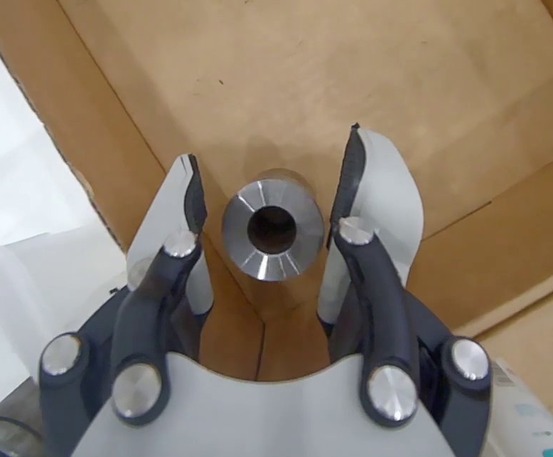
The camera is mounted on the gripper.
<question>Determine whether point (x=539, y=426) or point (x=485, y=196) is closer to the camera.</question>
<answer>point (x=539, y=426)</answer>
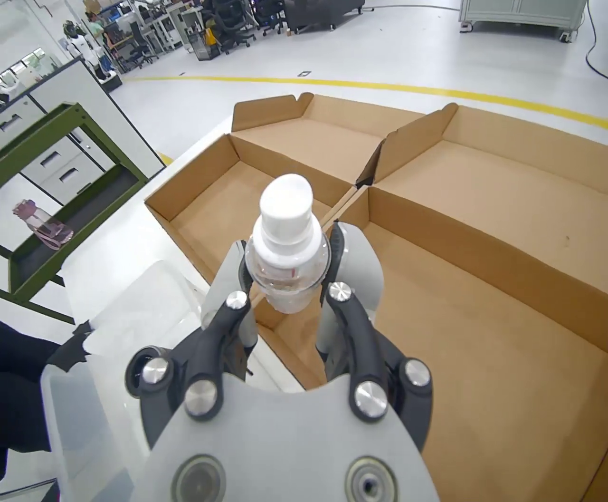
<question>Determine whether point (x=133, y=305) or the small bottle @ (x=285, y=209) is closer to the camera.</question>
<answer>the small bottle @ (x=285, y=209)</answer>
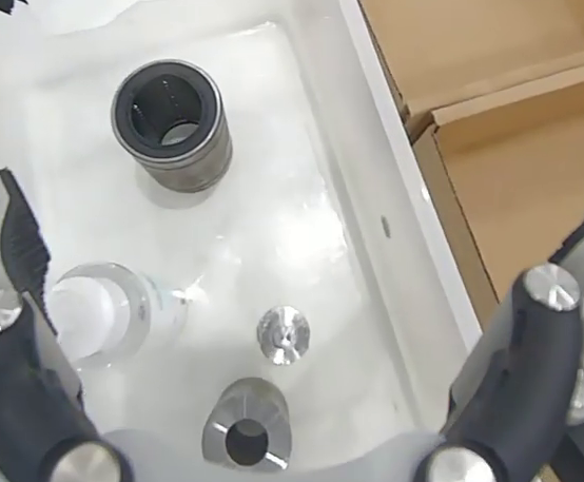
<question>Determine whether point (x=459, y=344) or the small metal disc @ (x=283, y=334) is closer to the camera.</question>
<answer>point (x=459, y=344)</answer>
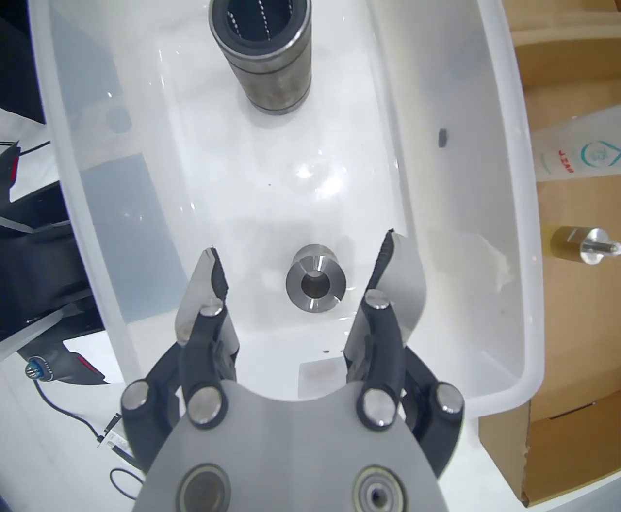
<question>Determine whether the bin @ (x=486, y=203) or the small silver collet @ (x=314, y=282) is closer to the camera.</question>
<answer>the bin</answer>
